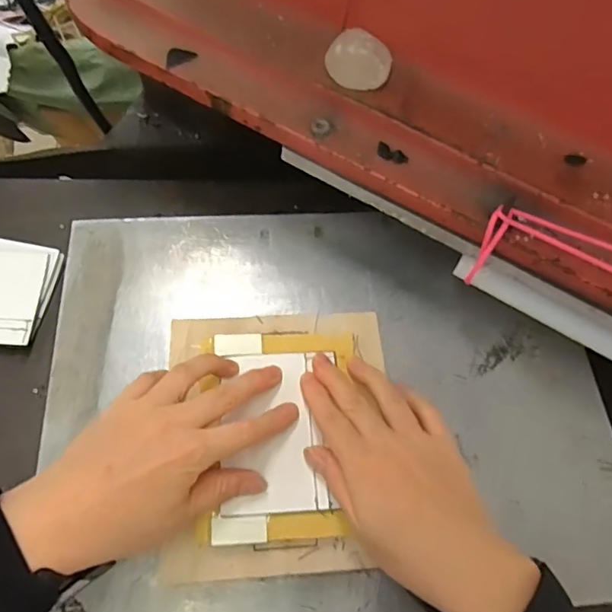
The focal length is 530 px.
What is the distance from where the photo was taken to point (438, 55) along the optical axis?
38.8cm

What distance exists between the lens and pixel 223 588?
1.136ft

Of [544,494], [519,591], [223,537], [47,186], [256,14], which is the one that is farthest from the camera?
[47,186]

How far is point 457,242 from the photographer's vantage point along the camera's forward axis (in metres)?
0.390

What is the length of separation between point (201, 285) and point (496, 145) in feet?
0.838

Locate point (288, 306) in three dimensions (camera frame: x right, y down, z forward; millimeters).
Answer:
(-15, 0, 435)

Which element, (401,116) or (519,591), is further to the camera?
(401,116)

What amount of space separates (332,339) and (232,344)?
0.246ft

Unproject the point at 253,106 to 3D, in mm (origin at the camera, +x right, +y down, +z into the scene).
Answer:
(-41, -154, 404)

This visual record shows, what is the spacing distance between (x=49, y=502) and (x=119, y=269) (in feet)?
0.710

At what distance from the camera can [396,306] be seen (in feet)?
1.456

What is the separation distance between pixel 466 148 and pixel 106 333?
1.007 feet

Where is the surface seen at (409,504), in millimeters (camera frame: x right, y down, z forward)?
(57, 110, 294)

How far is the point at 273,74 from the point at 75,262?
223mm

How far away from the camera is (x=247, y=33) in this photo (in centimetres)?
42.2

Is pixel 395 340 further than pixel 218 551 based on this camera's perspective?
Yes

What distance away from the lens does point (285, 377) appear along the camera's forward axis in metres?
0.380

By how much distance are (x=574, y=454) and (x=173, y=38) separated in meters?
0.452

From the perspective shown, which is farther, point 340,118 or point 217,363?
point 340,118

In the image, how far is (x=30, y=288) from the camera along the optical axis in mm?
448

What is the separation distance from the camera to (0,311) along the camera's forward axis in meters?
0.437

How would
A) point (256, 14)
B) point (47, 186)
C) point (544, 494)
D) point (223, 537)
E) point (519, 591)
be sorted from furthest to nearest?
point (47, 186), point (256, 14), point (544, 494), point (223, 537), point (519, 591)

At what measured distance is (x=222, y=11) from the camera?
0.429 m
